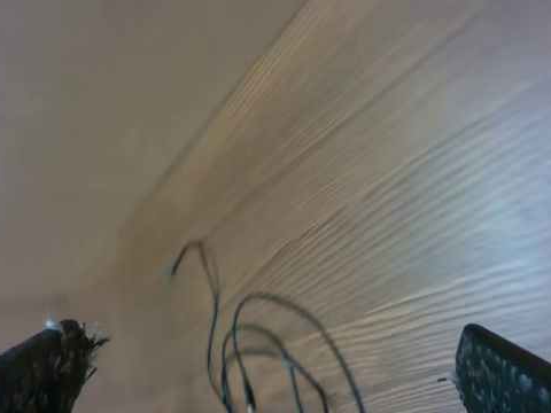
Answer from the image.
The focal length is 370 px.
Depth estimate for point [316, 39], please. Roughly is fine.

I'd estimate 465 mm.

Would you say point [550, 209] or point [84, 318] is farther from the camera?

Point [84, 318] lies farther out.

What distance is point [379, 364] from the camera at? Roughly is fine.

409 mm.

Work out which of point [342, 109] and point [445, 271] is closer to the camera.

Looks like point [445, 271].

Estimate how far from the lens point [194, 240] is. Roughly is fine.

Maybe 666 mm.

How far is it from point [445, 271] over to point [379, 364]? Roughly is fine.

I'd say 133 mm.

